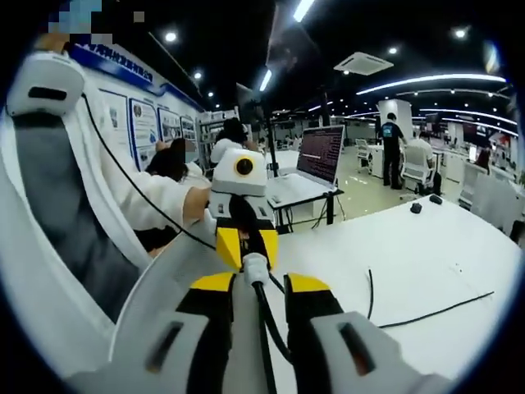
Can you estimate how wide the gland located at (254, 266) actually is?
0.02 meters
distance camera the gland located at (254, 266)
0.14 meters
